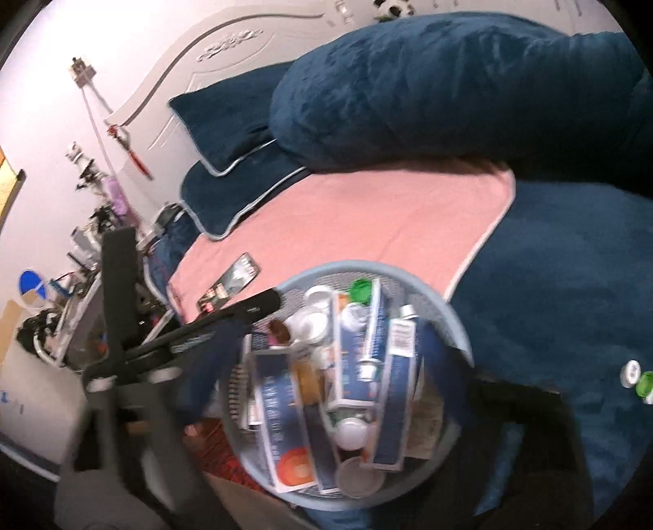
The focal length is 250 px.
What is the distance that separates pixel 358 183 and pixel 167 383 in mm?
513

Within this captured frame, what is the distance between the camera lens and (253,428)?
0.18 m

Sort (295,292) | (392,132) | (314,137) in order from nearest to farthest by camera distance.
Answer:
(295,292) → (392,132) → (314,137)

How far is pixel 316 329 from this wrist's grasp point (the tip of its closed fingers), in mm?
131

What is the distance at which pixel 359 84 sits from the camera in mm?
412

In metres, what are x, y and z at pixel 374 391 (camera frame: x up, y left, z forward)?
(-0.110, -0.044, 0.187)

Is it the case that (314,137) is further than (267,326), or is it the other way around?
(314,137)

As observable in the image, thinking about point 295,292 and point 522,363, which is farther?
point 295,292

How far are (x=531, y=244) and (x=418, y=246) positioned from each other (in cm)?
17.5

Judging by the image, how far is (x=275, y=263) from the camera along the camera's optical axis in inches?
17.85

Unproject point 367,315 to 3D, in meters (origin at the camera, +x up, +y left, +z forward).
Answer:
(-0.054, -0.045, 0.239)

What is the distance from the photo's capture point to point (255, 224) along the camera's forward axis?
55.3cm

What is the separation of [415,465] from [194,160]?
94.6 cm

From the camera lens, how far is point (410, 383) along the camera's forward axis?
16.4cm

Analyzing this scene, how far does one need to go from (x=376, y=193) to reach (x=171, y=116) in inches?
29.37

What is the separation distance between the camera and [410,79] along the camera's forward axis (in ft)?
1.09

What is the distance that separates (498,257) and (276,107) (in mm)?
639

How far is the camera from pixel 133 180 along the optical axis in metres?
0.66

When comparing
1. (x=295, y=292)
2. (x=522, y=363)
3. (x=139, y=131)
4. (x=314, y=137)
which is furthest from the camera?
(x=139, y=131)

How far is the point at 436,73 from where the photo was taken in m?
0.29

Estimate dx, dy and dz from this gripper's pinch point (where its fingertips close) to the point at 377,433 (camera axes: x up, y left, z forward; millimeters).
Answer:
(-80, -36, 8)

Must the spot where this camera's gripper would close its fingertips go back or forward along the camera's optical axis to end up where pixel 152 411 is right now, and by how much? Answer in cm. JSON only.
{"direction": "back", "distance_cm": 7.6}

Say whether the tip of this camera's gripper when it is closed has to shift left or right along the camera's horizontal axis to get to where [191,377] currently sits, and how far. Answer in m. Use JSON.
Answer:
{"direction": "left", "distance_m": 0.048}

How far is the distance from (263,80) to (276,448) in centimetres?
89.5

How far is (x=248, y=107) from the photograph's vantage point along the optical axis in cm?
62.2

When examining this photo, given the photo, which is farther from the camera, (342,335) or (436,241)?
(436,241)

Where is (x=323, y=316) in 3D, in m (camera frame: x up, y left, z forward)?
(-0.060, -0.001, 0.261)
